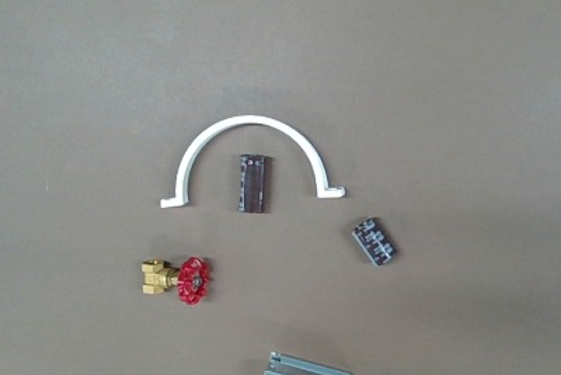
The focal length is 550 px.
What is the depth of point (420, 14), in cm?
56.3
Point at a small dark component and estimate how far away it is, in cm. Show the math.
Position in the image: (369, 232)
Opposite edges: (361, 222), (387, 262)
Apparent span = sqrt((387 - 361)^2 + (262 - 222)^2) = 48 px
True span ≈ 5.1 cm
Distance from the camera = focal length * true span / apparent span = 550 * 5.1 / 48 = 58.4 cm
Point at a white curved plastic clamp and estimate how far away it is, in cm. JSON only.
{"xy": [326, 193], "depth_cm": 57.5}
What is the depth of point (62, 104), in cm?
60.3
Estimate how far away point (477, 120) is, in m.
0.577
